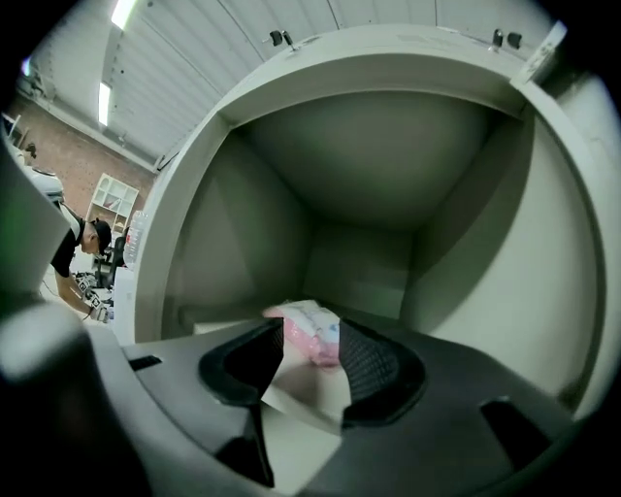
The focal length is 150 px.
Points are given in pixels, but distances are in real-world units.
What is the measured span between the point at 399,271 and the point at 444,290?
0.692 feet

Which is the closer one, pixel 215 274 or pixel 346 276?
pixel 215 274

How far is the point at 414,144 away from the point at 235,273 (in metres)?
0.27

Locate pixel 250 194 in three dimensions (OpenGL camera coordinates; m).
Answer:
(-0.090, 0.078, -0.204)

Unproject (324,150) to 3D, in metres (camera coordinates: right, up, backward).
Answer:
(0.017, 0.112, -0.155)

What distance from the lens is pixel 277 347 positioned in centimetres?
8.6

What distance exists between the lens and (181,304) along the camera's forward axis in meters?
0.13

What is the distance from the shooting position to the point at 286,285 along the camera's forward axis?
351mm

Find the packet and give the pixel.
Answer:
[308, 334]

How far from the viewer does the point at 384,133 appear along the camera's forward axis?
0.11 metres

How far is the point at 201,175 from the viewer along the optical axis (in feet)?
0.36

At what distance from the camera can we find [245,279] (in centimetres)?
22.3

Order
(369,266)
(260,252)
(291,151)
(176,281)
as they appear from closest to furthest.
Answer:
(176,281) → (291,151) → (260,252) → (369,266)

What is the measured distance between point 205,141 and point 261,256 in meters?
0.19

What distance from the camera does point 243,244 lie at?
0.21 metres

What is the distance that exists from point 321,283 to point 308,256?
92mm

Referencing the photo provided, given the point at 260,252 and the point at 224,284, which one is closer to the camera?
the point at 224,284

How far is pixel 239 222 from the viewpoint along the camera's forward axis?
195mm
